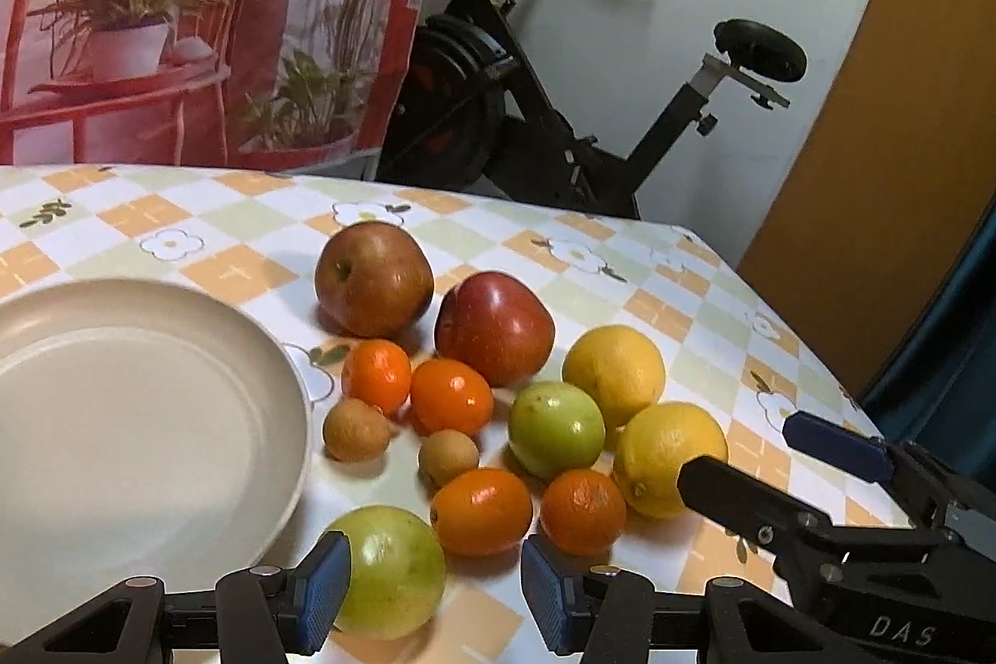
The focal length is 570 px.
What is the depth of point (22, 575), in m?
0.161
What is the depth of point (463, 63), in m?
1.154
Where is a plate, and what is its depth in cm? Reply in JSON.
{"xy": [94, 435], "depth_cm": 21.3}
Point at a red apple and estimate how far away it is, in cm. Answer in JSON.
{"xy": [496, 325], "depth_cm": 26.5}
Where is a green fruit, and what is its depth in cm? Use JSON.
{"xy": [396, 592], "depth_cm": 17.0}
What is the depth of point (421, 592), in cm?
17.5
